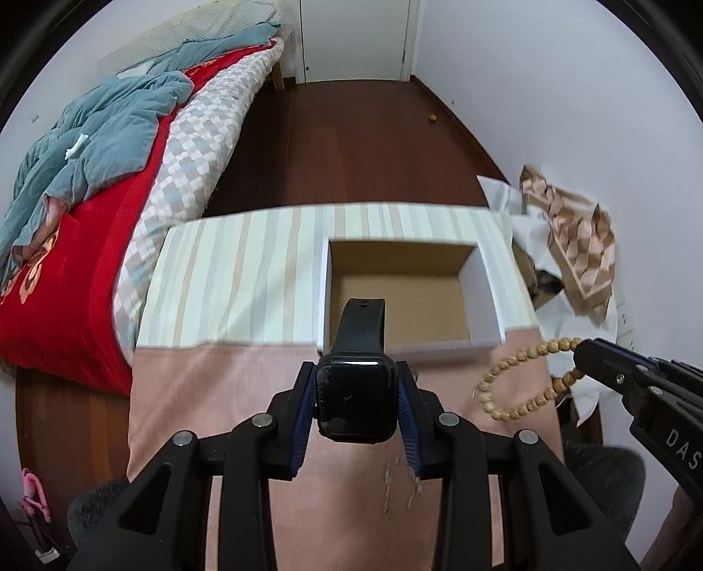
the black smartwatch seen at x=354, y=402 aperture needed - 33mm.
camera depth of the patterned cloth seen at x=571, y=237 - 610mm.
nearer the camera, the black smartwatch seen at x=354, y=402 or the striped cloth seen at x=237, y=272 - The black smartwatch.
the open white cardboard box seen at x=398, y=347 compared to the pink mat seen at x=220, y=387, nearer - The open white cardboard box.
